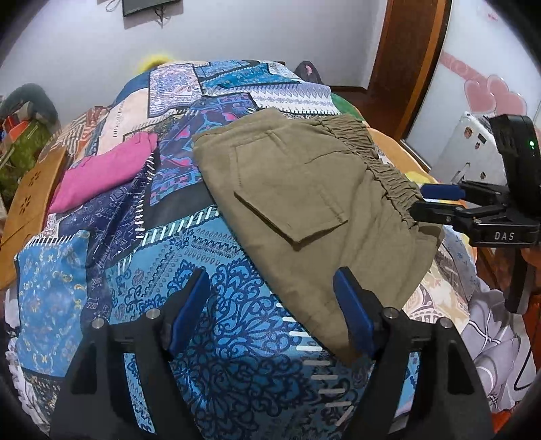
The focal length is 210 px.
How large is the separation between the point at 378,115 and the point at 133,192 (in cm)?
212.3

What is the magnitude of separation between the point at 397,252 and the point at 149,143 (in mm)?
435

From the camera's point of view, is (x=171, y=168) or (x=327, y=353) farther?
(x=171, y=168)

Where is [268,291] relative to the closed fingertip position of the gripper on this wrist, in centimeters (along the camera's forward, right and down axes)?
(-0.4, -0.2, 1.2)

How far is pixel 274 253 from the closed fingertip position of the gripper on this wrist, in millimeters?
14

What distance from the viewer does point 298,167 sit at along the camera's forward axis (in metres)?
0.157

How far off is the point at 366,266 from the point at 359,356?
0.060 metres

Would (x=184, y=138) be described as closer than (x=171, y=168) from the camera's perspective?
No

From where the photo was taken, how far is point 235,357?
9.9 cm

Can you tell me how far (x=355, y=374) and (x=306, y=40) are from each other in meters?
2.045

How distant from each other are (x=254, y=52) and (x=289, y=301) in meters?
1.780

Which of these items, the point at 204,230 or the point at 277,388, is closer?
the point at 277,388

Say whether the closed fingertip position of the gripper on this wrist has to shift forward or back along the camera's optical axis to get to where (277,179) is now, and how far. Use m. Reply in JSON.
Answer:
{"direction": "forward", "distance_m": 0.022}

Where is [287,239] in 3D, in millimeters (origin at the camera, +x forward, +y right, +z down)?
(128, 10, 13)

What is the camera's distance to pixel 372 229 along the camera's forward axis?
13.9cm

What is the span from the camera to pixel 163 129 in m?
0.419

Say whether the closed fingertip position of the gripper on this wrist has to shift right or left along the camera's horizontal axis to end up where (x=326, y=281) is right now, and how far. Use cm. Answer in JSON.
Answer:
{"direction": "right", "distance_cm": 3.3}

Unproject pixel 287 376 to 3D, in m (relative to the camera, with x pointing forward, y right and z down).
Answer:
(0.087, 0.009, 0.084)

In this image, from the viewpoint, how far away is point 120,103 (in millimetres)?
475

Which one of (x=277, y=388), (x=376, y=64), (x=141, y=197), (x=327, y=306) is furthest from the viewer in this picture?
(x=376, y=64)

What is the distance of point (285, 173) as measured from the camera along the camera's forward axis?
15.5 centimetres

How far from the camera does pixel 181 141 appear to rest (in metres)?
0.315

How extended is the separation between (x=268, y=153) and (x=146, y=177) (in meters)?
0.216

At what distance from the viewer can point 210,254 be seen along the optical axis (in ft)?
0.507

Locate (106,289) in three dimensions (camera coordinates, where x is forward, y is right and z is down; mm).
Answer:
(169, -185, 80)

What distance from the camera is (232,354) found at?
0.101 m

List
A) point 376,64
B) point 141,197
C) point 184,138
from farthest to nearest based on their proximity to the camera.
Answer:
point 376,64 → point 184,138 → point 141,197
